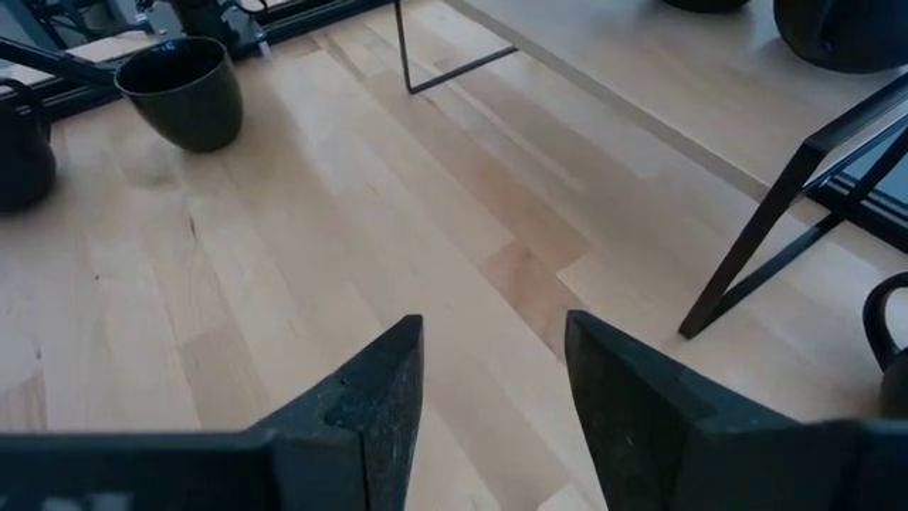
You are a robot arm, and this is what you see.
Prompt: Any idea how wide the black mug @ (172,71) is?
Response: About 0.096 m, judging by the image.

